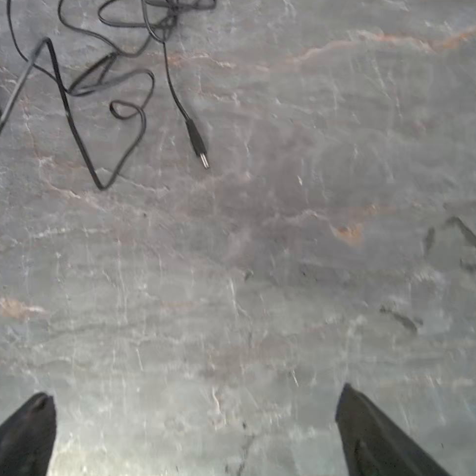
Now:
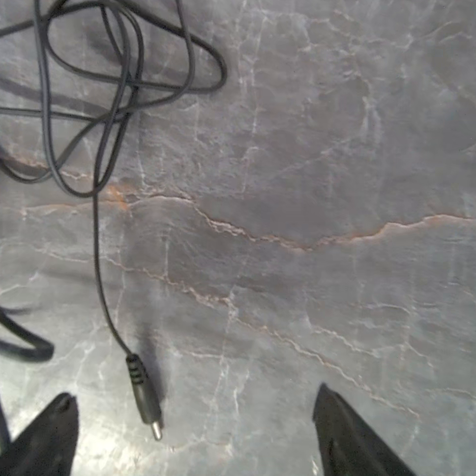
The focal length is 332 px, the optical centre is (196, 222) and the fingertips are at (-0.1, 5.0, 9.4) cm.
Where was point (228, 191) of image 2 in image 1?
[225, 48]
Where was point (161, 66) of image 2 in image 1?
[186, 0]
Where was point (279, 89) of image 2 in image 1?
[241, 3]
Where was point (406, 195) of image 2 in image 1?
[315, 36]
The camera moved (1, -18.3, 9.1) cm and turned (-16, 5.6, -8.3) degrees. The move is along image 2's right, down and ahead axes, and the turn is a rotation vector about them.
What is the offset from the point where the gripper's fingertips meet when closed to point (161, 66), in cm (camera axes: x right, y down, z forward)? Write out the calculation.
Same point in image 1: (186, 0)
Lens distortion: small, but non-square pixels can throw off triangulation
Estimated depth ≈ 12.3 cm
Right of the camera ≈ -1.3 cm
Down from the camera ≈ -5.4 cm
Offset = (right, down, depth) - fingertips = (-1.3, -5.4, 12.3) - (-0.1, 5.0, 9.4) = (-1.2, -10.4, 2.9) cm
Between the fingers? no
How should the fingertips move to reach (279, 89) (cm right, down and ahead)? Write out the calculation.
Same point in image 1: (241, 3)
Lens distortion: small, but non-square pixels can throw off triangulation
Estimated depth ≈ 12.6 cm
Right of the camera ≈ 3.1 cm
Down from the camera ≈ -4.7 cm
Offset = (right, down, depth) - fingertips = (3.1, -4.7, 12.6) - (-0.1, 5.0, 9.4) = (3.2, -9.7, 3.2) cm
Between the fingers? no
